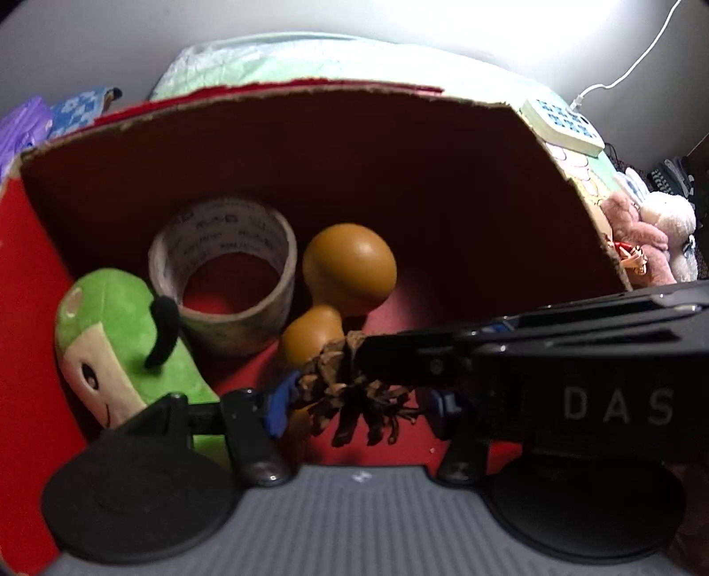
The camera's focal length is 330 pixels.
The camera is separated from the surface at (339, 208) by 23 centimeters.
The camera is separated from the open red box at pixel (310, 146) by 17 centimeters.
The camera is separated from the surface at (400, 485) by 6 centimeters.
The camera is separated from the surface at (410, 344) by 10 centimeters.
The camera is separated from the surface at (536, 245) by 19 centimeters.
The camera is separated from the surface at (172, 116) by 12 centimeters.
